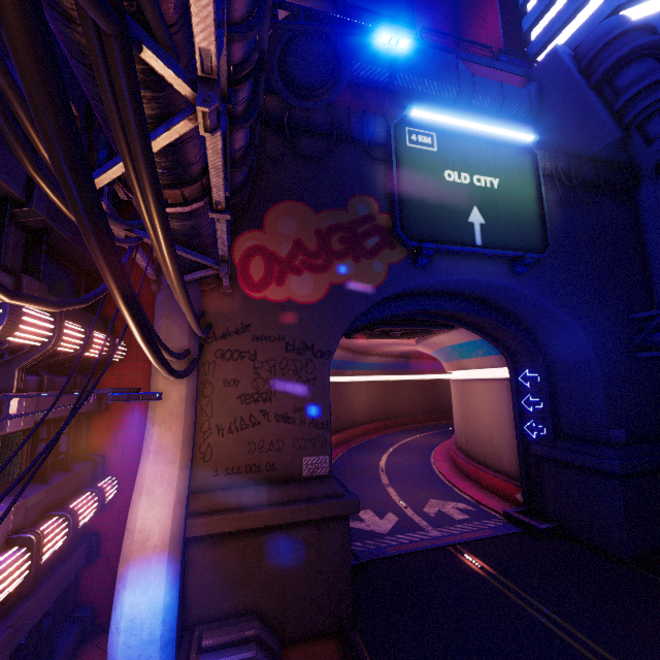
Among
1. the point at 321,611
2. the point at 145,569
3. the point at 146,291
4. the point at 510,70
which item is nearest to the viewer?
the point at 145,569

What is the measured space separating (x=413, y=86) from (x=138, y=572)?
72.7 feet

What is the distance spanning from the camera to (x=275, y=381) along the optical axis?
11375 millimetres

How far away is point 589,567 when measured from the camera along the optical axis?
44.9 feet

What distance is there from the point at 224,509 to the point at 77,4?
10940mm

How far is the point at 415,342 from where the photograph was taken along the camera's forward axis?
112 feet

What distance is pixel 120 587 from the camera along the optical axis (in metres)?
6.46

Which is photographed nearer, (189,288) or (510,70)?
(189,288)

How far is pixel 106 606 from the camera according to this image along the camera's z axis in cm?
1078

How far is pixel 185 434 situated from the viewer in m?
8.57

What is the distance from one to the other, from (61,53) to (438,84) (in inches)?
740

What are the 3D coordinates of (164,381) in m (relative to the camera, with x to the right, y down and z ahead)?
(-4.46, 1.38, 8.90)

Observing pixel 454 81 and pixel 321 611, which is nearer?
pixel 321 611

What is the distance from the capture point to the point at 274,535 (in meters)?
10.2

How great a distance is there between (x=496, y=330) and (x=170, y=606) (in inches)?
736

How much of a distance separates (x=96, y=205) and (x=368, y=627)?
13.8m

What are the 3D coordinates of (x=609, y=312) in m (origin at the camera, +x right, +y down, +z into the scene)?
(13.84, -0.84, 16.31)

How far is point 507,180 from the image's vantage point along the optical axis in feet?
48.9

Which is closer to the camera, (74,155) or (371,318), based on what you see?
(74,155)

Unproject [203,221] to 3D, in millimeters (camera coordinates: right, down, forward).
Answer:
(-2593, -2233, 6773)

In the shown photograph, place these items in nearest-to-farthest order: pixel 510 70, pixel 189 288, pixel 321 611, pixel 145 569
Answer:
pixel 145 569, pixel 189 288, pixel 321 611, pixel 510 70

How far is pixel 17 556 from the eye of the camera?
20.6 feet

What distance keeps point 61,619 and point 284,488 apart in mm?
7558
